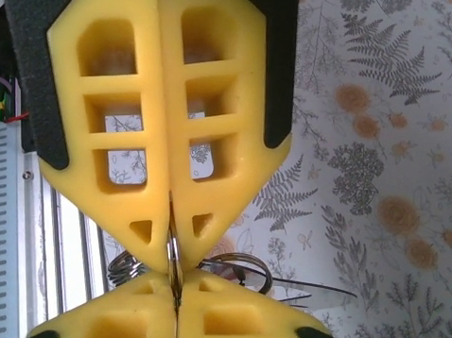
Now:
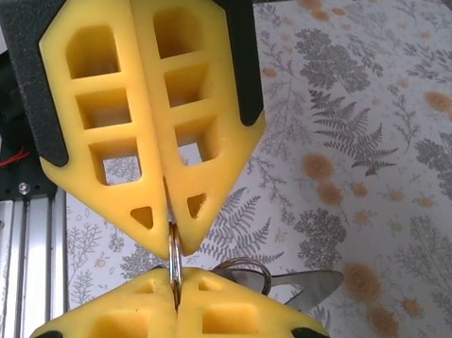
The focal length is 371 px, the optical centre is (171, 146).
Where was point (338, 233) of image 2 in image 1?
[374, 167]
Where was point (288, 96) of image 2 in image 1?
[319, 23]
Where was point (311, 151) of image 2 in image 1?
[345, 82]
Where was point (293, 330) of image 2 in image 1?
on the gripper
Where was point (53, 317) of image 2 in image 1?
[91, 261]
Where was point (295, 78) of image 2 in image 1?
[326, 2]
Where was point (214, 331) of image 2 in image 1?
on the gripper
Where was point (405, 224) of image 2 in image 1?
[447, 154]
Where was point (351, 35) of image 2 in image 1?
out of view
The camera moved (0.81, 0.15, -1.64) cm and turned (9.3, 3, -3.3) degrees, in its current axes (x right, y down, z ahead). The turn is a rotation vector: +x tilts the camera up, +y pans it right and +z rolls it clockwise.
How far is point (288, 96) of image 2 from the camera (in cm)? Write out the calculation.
Match in image 1: (319, 23)
Lens distortion: small
With the camera's turn undone = (319, 23) rotated by (-9.3, -3, 3.3) degrees = (297, 96)
Shift in x = 297 - 288 = 9 px, too small to triangulate
Depth by eye ~ 54.7 cm
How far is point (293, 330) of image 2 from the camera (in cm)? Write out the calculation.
Match in image 1: it moves with the camera, so can't triangulate
Depth by eye ~ 6.2 cm
